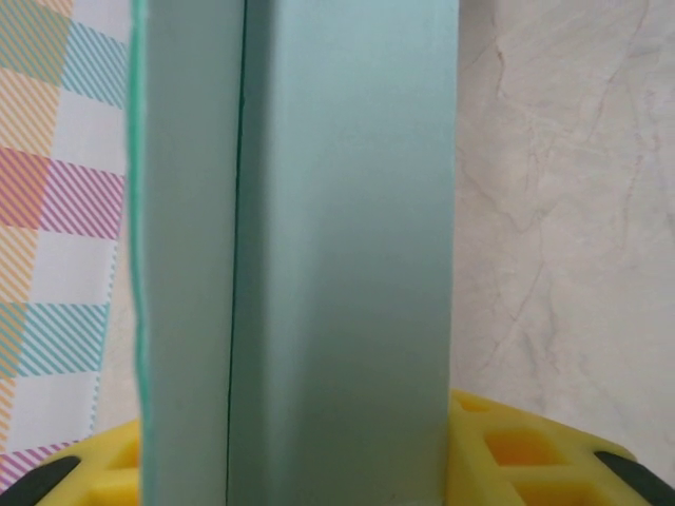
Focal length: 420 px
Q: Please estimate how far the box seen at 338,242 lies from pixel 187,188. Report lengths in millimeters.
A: 25 millimeters.
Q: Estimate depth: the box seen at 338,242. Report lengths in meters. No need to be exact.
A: 0.07 meters.
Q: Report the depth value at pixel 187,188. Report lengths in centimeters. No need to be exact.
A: 5 centimeters.
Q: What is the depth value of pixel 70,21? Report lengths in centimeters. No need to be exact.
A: 50 centimeters.
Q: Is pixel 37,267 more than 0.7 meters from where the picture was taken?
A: No.
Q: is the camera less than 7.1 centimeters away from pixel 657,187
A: No.
